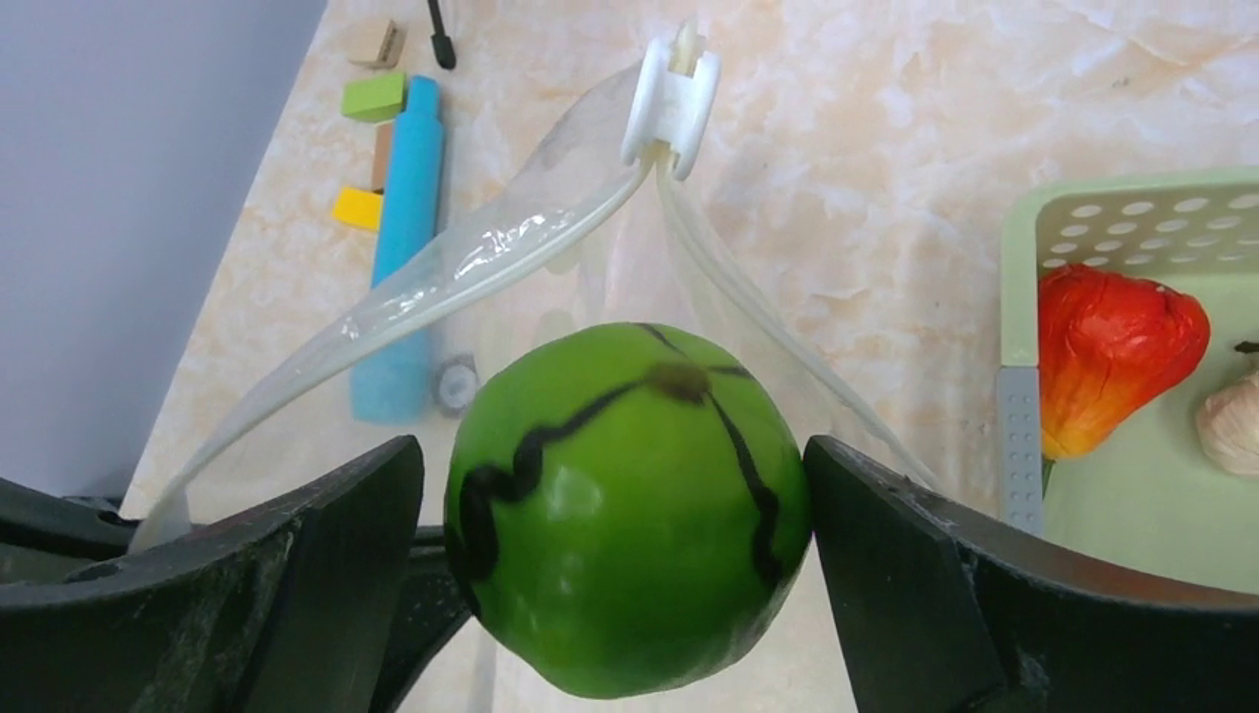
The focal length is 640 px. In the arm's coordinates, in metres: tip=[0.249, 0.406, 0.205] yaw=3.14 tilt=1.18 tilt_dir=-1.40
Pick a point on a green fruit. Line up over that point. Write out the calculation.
Green fruit: pixel (627, 490)
Spot straight below the gripper: (613, 449)
Offset right in the image ≈ 0.018 m
Offset up in the image ≈ -0.013 m
Image right, in the arm's axes = (cos(yaw), sin(yaw)) = (cos(3.14), sin(3.14)) = (-1.000, 0.002)
Image up, in the arm's axes = (-sin(yaw), cos(yaw)) = (-0.002, -1.000)
Move = offset right × image right + offset up × image up = 0.018 × (-1.000, 0.002) + (-0.013) × (-0.002, -1.000) = (-0.018, 0.013) m
Target = tip + move = (0.249, 0.406) + (-0.018, 0.013) = (0.231, 0.419) m
Distance to move = √((-0.018)² + 0.013²) = 0.022 m
Lined up before moving (within 0.02 m)? 0.022 ≥ 0.02, so no
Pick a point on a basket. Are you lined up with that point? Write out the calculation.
Basket: pixel (1142, 505)
Spot straight below the gripper: (613, 449)
Offset right in the image ≈ 0.155 m
Offset up in the image ≈ -0.006 m
Image right, in the arm's axes = (cos(yaw), sin(yaw)) = (cos(3.14), sin(3.14)) = (-1.000, 0.002)
Image up, in the arm's axes = (-sin(yaw), cos(yaw)) = (-0.002, -1.000)
Move = offset right × image right + offset up × image up = 0.155 × (-1.000, 0.002) + (-0.006) × (-0.002, -1.000) = (-0.155, 0.006) m
Target = tip + move = (0.249, 0.406) + (-0.155, 0.006) = (0.094, 0.412) m
Distance to move = √((-0.155)² + 0.006²) = 0.155 m
Lined up (within 0.02 m)? 0.155 ≥ 0.02, so no
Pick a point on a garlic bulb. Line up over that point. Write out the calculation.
Garlic bulb: pixel (1225, 419)
Spot straight below the gripper: (613, 449)
Offset right in the image ≈ 0.175 m
Offset up in the image ≈ 0.022 m
Image right, in the arm's axes = (cos(yaw), sin(yaw)) = (cos(3.14), sin(3.14)) = (-1.000, 0.002)
Image up, in the arm's axes = (-sin(yaw), cos(yaw)) = (-0.002, -1.000)
Move = offset right × image right + offset up × image up = 0.175 × (-1.000, 0.002) + 0.022 × (-0.002, -1.000) = (-0.175, -0.022) m
Target = tip + move = (0.249, 0.406) + (-0.175, -0.022) = (0.074, 0.384) m
Distance to move = √((-0.175)² + (-0.022)²) = 0.176 m
Lined up before moving (within 0.02 m)? 0.176 ≥ 0.02, so no
